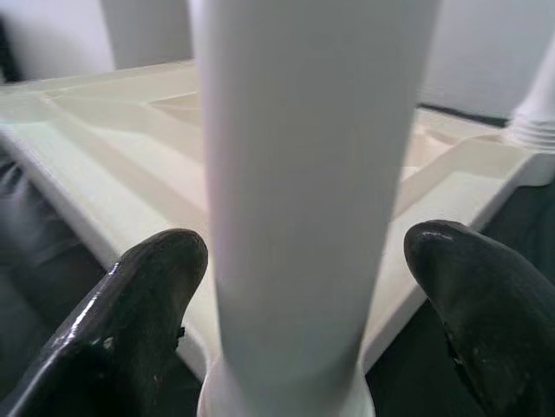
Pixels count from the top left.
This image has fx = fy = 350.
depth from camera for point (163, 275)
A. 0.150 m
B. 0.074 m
B
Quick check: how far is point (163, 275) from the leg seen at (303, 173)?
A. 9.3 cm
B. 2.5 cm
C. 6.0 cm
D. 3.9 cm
D
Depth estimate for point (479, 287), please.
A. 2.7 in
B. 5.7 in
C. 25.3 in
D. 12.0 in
A
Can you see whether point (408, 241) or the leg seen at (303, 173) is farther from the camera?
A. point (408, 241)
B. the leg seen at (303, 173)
A
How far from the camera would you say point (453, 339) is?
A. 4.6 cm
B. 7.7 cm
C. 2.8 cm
B
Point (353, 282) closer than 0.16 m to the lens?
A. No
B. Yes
B
